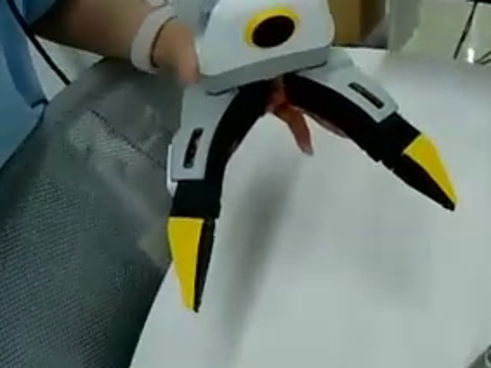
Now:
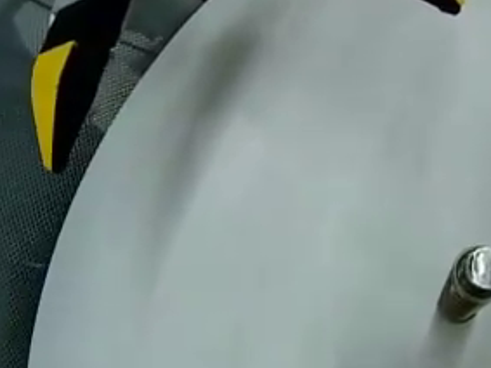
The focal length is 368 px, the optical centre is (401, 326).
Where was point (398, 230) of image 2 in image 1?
[428, 339]
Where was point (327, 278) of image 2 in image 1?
out of view
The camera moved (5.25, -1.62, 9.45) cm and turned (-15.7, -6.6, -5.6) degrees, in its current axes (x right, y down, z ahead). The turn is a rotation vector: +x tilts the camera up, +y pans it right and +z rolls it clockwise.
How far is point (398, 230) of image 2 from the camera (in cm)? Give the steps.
Match in image 1: (428, 339)
Lens distortion: small
With the camera's turn undone = (428, 339) rotated by (15.7, 6.6, 5.6) degrees = (476, 241)
Disparity in x = 476 - 398 = 78 px
Pixels from centre = 476 - 401 = 75 px
Depth = (focal length * move right - pixels from centre * move ahead) / disparity = (368 * 5.25 - 75 * 9.45) / 78 = (1932 - 708.75) / 78 = 1223.25 / 78 = 15.7 cm
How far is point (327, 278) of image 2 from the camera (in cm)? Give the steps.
Match in image 1: out of view, so can't triangulate
Depth ~ 15.2 cm
